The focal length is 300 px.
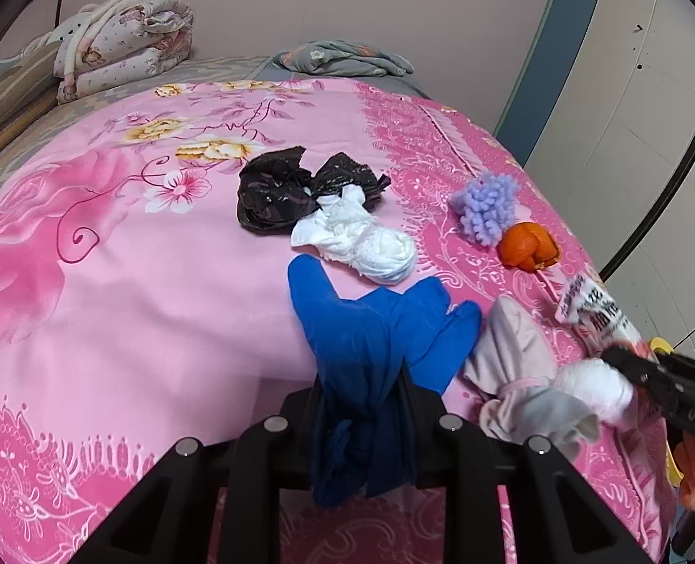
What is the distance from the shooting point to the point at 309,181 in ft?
0.677

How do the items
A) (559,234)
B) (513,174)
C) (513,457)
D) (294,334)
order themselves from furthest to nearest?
(513,174) > (559,234) > (294,334) > (513,457)

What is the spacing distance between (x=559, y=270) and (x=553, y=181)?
3.826ft

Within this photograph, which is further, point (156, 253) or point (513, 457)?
point (156, 253)

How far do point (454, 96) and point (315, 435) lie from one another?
1.779 meters

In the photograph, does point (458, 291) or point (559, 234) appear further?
point (559, 234)

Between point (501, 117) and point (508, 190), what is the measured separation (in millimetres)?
1698

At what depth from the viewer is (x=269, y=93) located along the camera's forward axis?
0.422 m

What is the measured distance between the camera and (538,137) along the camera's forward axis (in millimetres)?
1119

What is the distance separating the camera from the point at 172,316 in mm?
146

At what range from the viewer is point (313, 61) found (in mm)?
786

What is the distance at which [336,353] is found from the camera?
9.5 centimetres

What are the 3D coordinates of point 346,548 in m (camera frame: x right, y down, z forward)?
(-0.002, 0.099, 0.076)

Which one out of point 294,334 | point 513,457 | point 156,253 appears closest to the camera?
point 513,457

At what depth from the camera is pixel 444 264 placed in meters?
0.211

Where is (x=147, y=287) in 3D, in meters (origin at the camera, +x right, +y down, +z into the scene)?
(-0.127, 0.002, 0.156)

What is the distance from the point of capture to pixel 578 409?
0.081 meters

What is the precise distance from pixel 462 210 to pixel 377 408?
0.211 meters

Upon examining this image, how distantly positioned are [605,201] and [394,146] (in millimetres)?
1000

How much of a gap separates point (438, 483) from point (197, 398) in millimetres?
103

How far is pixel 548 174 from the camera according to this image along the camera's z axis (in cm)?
107.8

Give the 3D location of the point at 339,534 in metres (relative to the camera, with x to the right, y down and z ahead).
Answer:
(-0.004, 0.094, 0.080)

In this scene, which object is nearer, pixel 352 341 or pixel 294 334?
pixel 352 341
